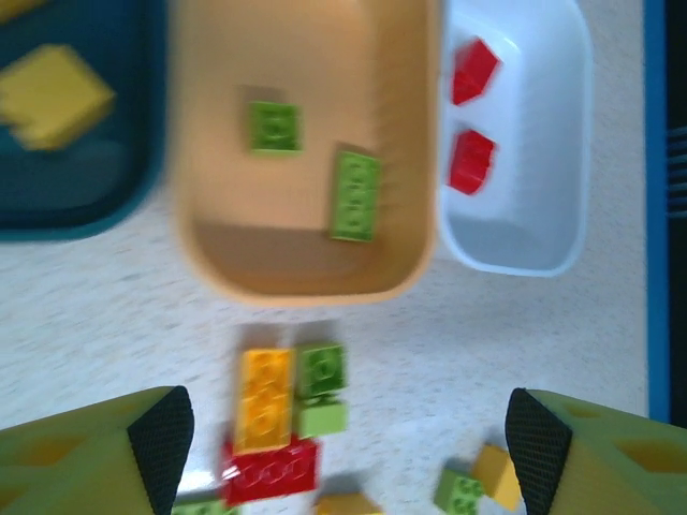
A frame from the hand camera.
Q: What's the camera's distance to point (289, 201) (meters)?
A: Depth: 0.295 m.
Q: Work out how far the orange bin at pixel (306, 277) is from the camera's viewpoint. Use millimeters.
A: The camera is 297 mm from the orange bin at pixel (306, 277).
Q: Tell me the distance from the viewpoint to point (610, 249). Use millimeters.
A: Looks like 486 mm.
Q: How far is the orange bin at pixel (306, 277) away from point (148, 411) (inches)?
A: About 8.7 in, straight-line.
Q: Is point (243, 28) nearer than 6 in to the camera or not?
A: No.
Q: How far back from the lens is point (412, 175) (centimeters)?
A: 29.2 cm, roughly.
